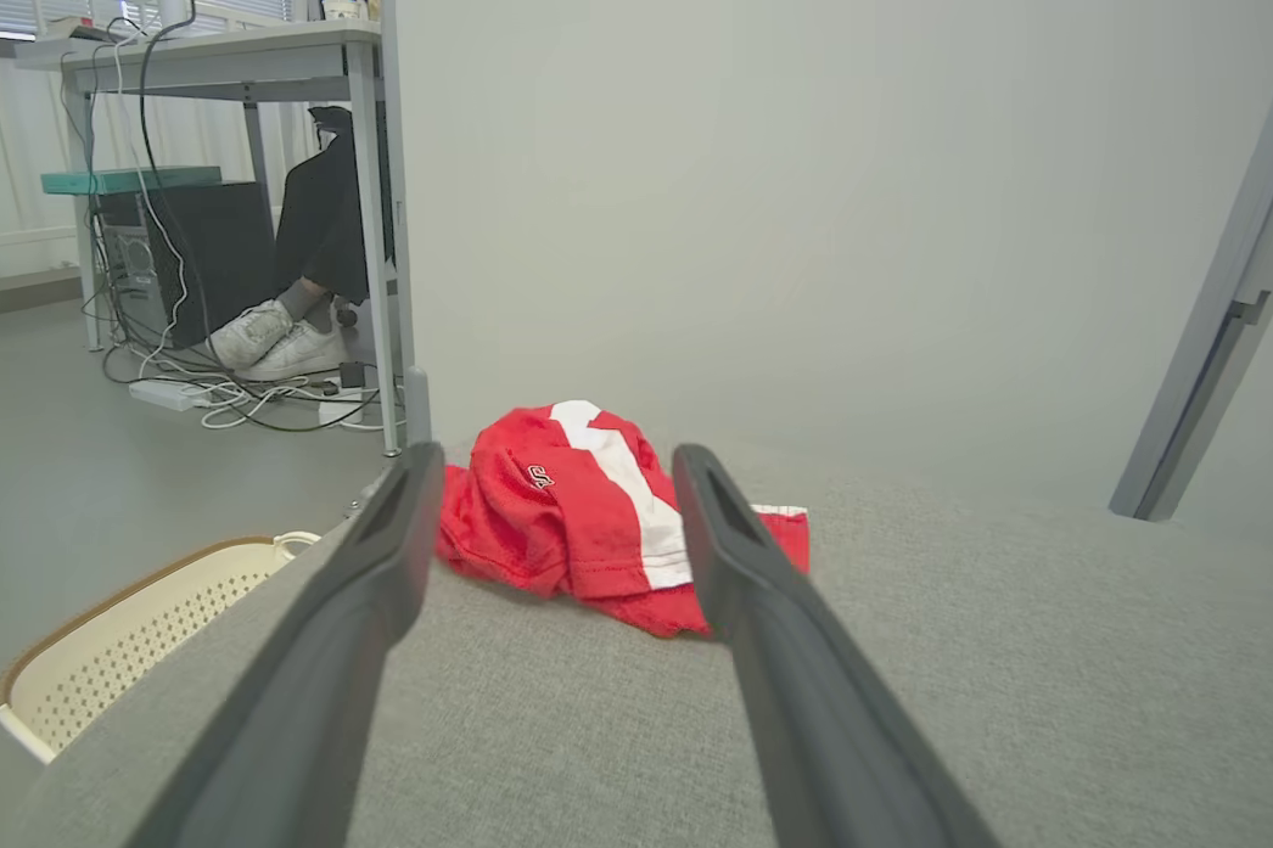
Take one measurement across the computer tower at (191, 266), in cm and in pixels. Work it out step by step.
Real size ≈ 43.9 cm
Opposite edges: (180, 186), (202, 340)
Apparent size = sqrt((202 - 180)^2 + (340 - 186)^2) = 156 px
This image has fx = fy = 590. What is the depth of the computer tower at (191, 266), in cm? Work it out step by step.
Distance from the camera = focal length * real size / apparent size = 590 * 43.9 / 156 = 166.0 cm
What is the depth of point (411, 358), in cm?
102.0
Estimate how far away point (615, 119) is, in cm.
74.2
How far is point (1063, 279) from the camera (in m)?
0.612
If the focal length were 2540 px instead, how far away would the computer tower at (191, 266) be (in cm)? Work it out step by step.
Distance from the camera = focal length * real size / apparent size = 2540 * 43.9 / 156 = 714.8 cm
